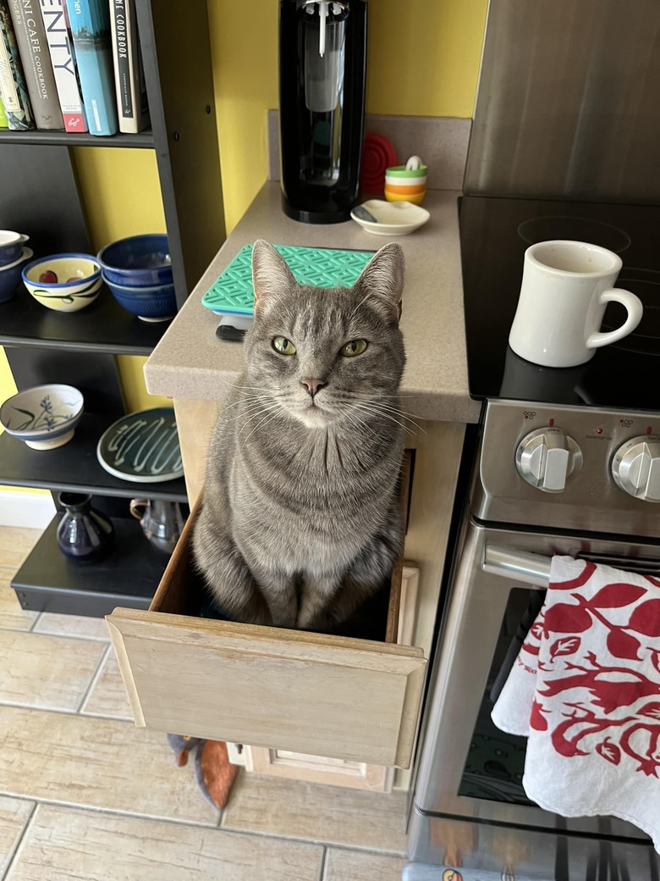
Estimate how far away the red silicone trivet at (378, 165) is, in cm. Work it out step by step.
Edge pixels: (379, 133), (374, 198)
True span: about 13.9 cm
Span in pixels = sqrt((379 - 374)^2 + (198 - 133)^2) = 65 px
Focal length: about 630 px
Depth = focal length * true span / span in pixels = 630 * 13.9 / 65 = 134.7 cm
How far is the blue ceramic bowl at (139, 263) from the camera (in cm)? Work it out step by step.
Edge pixels: (97, 259), (171, 260)
True span: about 16.5 cm
Span in pixels = sqrt((171 - 97)^2 + (260 - 259)^2) = 74 px
Depth = focal length * true span / span in pixels = 630 * 16.5 / 74 = 140.5 cm
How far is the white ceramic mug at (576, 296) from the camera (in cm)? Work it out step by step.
Edge pixels: (514, 314), (642, 314)
True span: about 15.9 cm
Span in pixels = 642 - 514 = 128 px
Depth = focal length * true span / span in pixels = 630 * 15.9 / 128 = 78.3 cm
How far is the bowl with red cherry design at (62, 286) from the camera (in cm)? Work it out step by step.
Edge pixels: (23, 282), (102, 282)
True span: about 17.4 cm
Span in pixels = 102 - 23 = 79 px
Depth = focal length * true span / span in pixels = 630 * 17.4 / 79 = 138.8 cm
